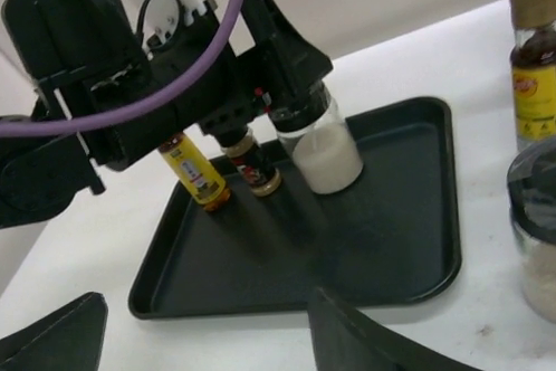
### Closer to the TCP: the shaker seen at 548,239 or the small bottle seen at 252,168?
shaker

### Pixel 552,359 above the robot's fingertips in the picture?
no

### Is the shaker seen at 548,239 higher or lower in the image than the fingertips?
higher

